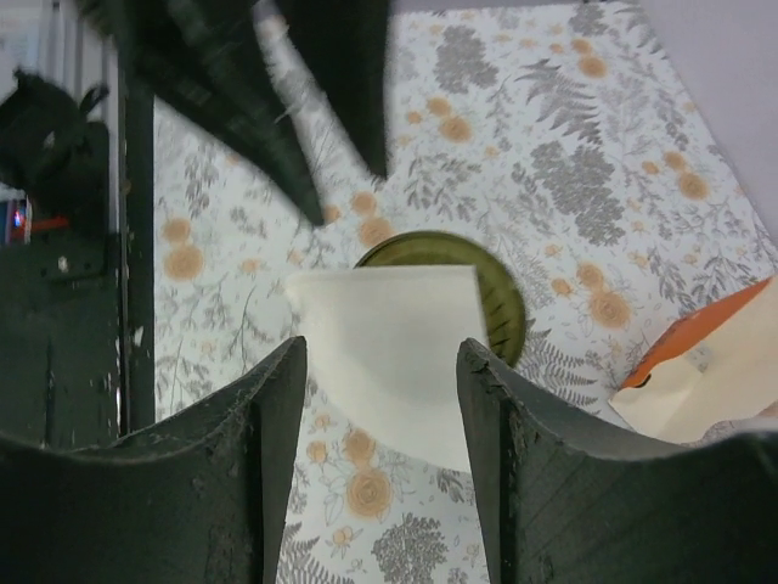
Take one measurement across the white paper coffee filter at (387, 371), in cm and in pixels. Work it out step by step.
Physical span ~ 9.7 cm
Edge pixels: (385, 268), (389, 446)
Span in pixels = sqrt((389 - 385)**2 + (446 - 268)**2) = 178 px
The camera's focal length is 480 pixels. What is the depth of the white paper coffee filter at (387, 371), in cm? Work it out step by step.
Depth = focal length * physical span / span in pixels = 480 * 9.7 / 178 = 26.2 cm
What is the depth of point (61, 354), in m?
0.437
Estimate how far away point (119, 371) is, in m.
0.439
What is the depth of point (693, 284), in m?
0.532
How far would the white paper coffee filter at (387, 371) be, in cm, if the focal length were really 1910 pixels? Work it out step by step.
Depth = focal length * physical span / span in pixels = 1910 * 9.7 / 178 = 104.1 cm
